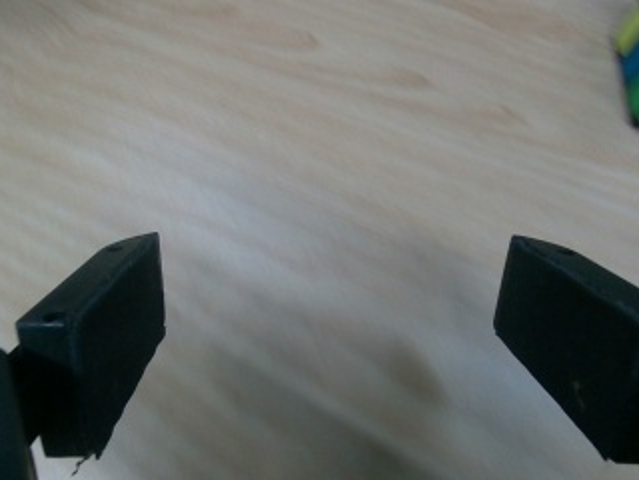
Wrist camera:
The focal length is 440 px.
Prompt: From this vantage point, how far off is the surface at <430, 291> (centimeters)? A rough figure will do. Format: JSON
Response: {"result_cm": 13}

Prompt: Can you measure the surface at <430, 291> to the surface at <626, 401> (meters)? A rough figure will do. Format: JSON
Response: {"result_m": 0.07}

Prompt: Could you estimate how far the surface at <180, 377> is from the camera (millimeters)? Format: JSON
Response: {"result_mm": 115}

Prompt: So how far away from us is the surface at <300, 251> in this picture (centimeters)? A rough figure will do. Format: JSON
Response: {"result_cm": 14}

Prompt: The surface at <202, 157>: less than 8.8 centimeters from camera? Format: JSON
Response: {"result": false}

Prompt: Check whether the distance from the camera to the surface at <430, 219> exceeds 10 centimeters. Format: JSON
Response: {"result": true}

